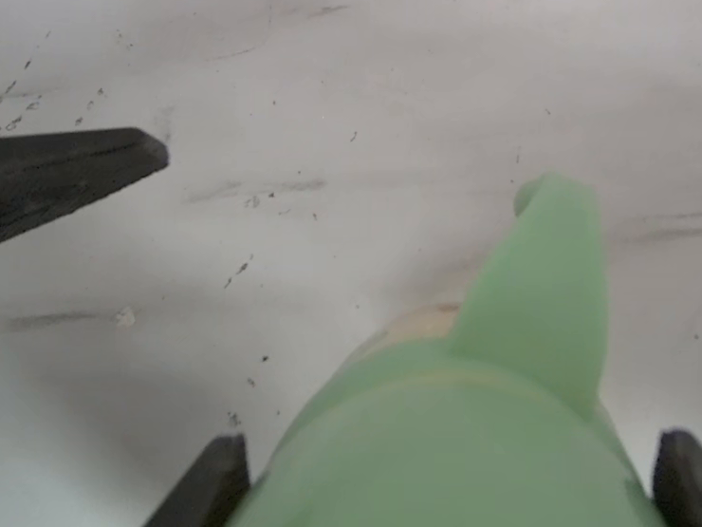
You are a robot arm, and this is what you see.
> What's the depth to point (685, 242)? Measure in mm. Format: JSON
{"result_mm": 166}
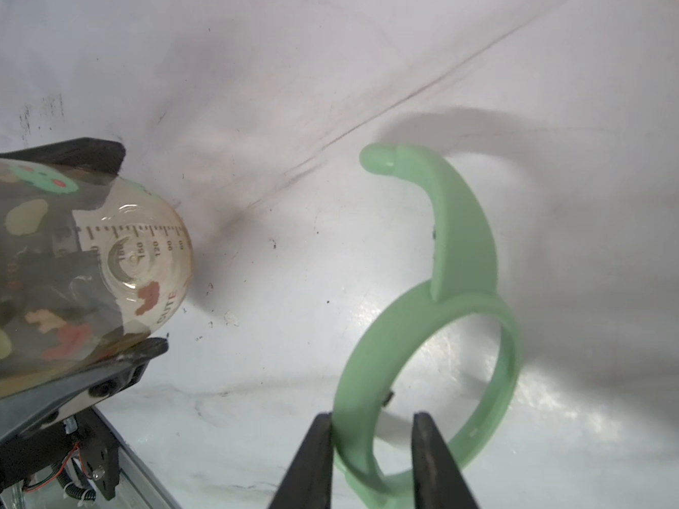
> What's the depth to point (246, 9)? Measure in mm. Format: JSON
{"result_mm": 162}
